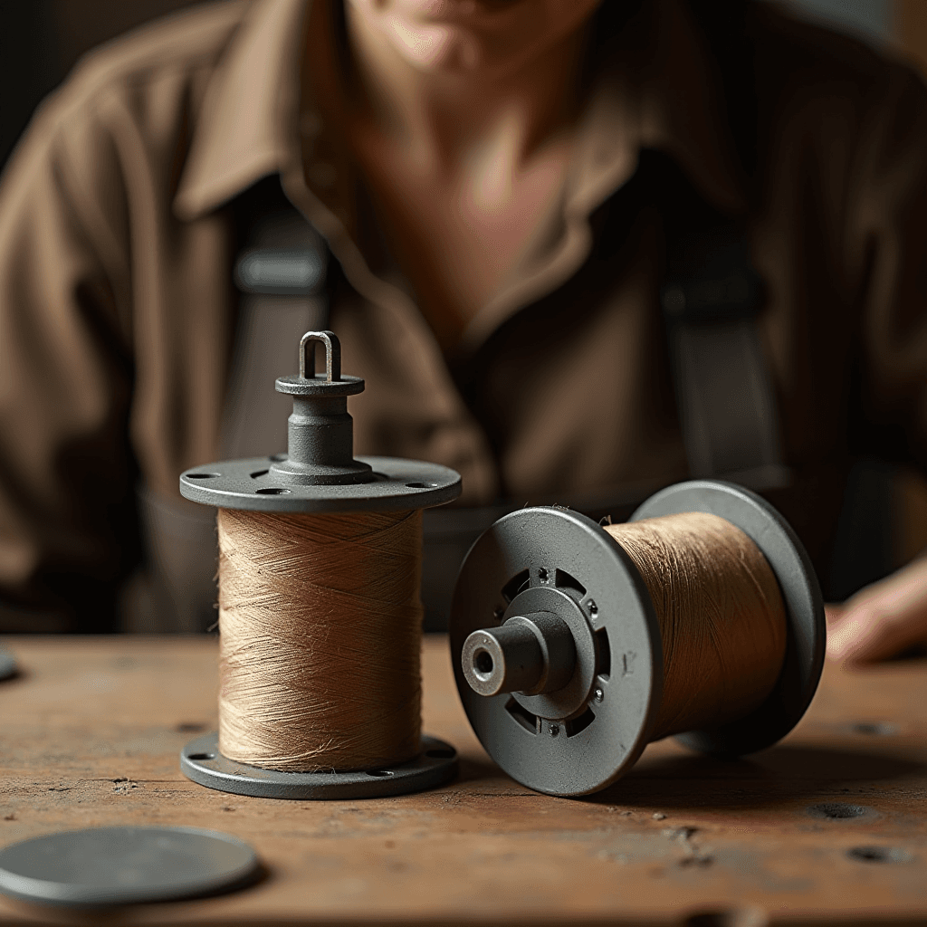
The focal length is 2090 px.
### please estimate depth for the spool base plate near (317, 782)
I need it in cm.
74.5 centimetres

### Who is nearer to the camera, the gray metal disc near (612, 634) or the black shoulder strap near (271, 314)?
the gray metal disc

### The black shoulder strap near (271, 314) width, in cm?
4.6 centimetres

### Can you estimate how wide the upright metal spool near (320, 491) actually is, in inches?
3.9 inches

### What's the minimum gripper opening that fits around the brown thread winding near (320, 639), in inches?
2.8 inches

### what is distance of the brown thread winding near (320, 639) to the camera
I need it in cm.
74.4 centimetres

